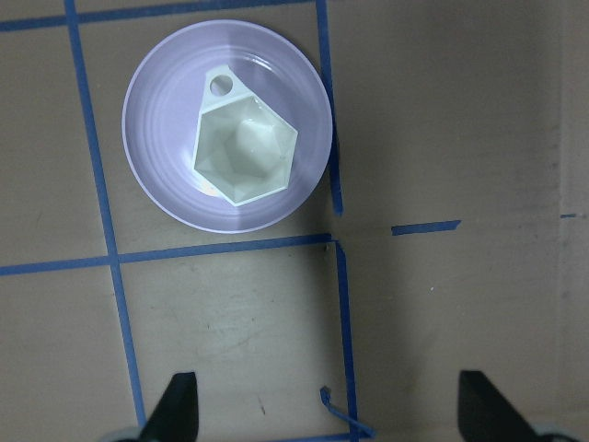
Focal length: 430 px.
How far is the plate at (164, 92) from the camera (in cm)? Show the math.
True size ~ 20.0 cm
Edge pixels: (226, 20), (226, 232)
Size in pixels = 232 - 20 = 212 px
Depth = focal length * true size / size in pixels = 430 * 20.0 / 212 = 40.6 cm
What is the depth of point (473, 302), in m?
0.472
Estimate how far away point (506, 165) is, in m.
0.446
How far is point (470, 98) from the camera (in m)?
0.433
